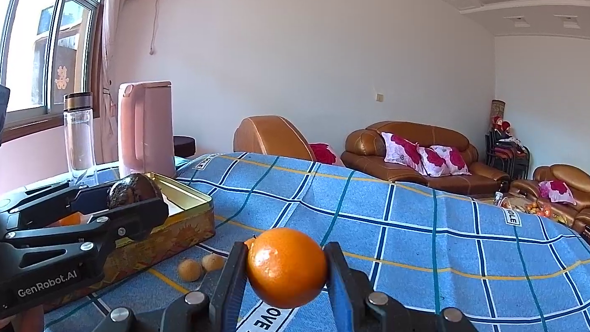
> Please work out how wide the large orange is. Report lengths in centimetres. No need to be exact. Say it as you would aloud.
Three centimetres
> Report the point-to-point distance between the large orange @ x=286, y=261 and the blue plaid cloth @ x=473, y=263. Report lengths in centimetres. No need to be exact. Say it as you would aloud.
Thirty-one centimetres
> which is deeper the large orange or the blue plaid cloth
The blue plaid cloth
